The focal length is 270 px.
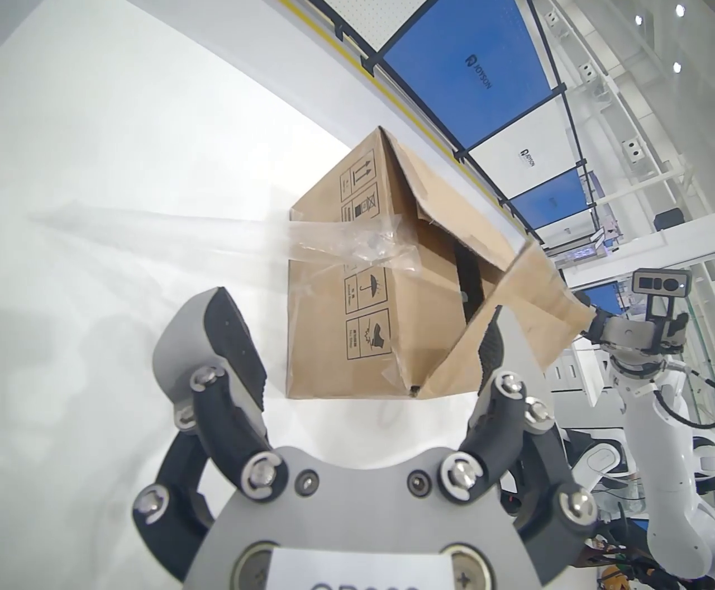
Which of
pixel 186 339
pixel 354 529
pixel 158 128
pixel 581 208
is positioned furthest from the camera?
pixel 581 208

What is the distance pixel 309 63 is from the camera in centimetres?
156.1

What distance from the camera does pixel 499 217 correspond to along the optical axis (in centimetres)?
368.9

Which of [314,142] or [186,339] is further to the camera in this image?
[314,142]

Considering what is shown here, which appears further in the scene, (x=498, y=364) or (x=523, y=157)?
(x=523, y=157)

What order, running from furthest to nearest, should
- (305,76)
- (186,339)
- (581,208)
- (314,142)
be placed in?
(581,208)
(305,76)
(314,142)
(186,339)

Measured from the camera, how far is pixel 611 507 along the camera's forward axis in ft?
7.70

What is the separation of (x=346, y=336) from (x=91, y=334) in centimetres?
19.4

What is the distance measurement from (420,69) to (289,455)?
288.6 cm

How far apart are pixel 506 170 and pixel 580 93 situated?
2.13m

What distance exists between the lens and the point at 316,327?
0.27 m

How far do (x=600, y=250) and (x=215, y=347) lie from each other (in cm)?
667.7

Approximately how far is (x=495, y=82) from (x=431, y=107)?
0.58 m

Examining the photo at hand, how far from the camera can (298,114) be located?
41.5 centimetres

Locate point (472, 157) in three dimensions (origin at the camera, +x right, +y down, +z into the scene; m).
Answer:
(1.309, -1.644, 3.137)

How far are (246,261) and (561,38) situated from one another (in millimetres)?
5564

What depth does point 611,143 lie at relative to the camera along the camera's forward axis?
4116 millimetres

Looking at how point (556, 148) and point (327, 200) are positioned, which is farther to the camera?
point (556, 148)

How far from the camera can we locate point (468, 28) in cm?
186.8

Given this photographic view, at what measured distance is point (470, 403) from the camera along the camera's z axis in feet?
1.81

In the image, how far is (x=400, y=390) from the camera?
0.19 m

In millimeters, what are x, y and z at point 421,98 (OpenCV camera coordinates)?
(535, -1815, 2395)

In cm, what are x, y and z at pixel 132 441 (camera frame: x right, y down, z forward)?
(-17.1, 10.8, 18.6)
